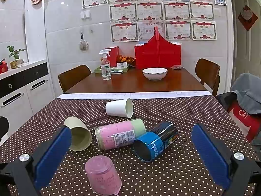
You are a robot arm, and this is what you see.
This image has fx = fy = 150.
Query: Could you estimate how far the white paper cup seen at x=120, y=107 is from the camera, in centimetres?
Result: 53.0 centimetres
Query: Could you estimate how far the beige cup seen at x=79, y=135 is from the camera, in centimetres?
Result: 41.4 centimetres
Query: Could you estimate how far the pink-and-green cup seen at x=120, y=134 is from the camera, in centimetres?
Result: 37.1 centimetres
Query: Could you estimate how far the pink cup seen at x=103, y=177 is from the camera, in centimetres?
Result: 23.2 centimetres
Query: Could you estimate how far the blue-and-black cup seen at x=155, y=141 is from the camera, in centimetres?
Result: 32.7 centimetres
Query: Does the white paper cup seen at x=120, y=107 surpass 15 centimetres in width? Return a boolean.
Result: false
